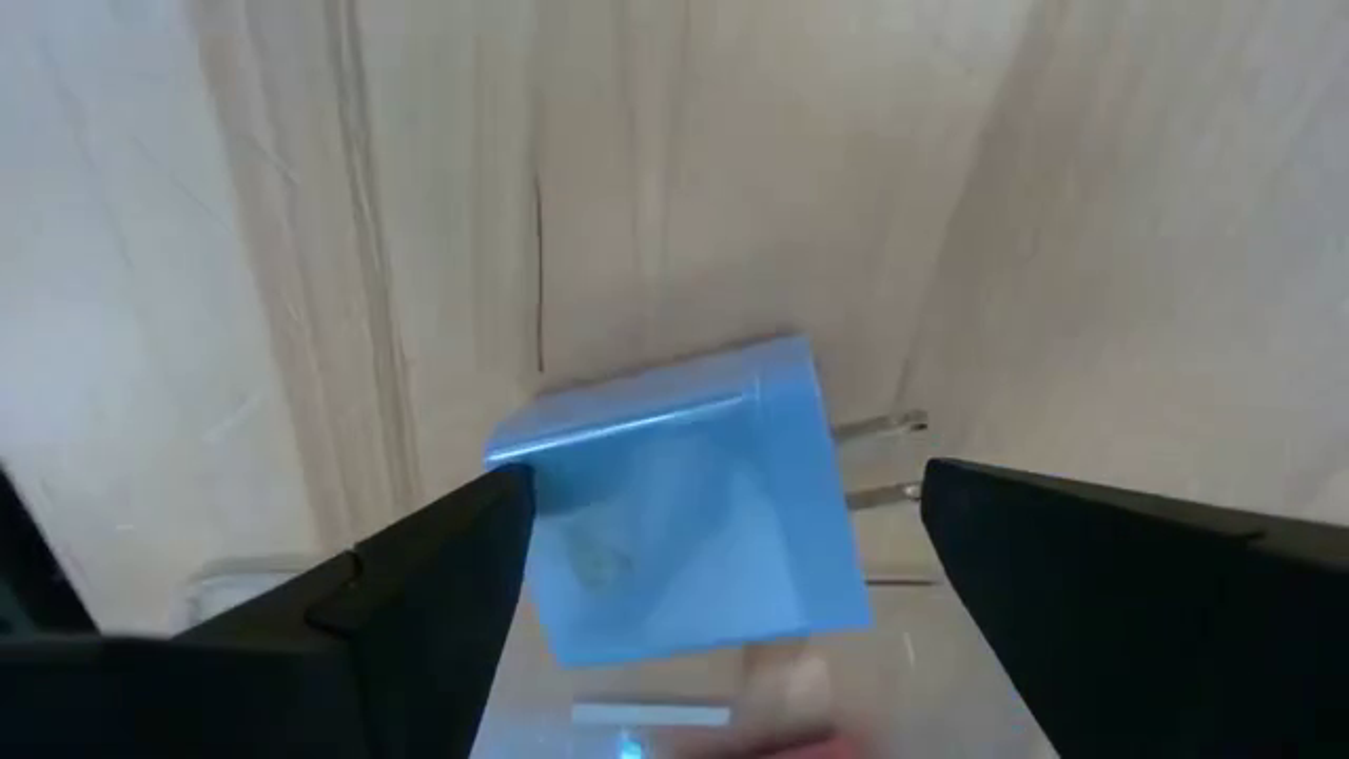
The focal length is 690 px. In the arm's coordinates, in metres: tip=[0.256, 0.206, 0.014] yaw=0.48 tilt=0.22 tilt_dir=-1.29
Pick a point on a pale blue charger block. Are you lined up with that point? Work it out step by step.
Pale blue charger block: at (690, 549)
Where the gripper would land: (738, 487)
Gap right in the picture ≈ -0.008 m
Gap up in the picture ≈ -0.013 m
Picture right, in the arm's axes = (cos(yaw), sin(yaw)) = (cos(0.48), sin(0.48)) = (0.887, 0.462)
Picture up, in the arm's axes = (-sin(yaw), cos(yaw)) = (-0.462, 0.887)
Move = gap right × picture right + gap up × picture up = -0.008 × (0.887, 0.462) + (-0.013) × (-0.462, 0.887) = (-0.001, -0.015) m
Target = tip + move = (0.256, 0.206) + (-0.001, -0.015) = (0.255, 0.191) m
Length of the move = √((-0.001)² + (-0.015)²) = 0.015 m
Lined up (within 0.02 m)? 0.015 < 0.02, so yes
